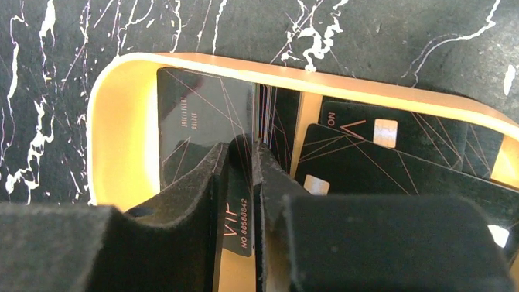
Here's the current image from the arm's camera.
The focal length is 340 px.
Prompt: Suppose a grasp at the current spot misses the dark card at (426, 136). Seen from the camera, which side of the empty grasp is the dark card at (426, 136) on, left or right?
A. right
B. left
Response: A.

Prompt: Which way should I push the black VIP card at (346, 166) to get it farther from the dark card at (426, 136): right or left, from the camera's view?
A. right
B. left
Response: B.

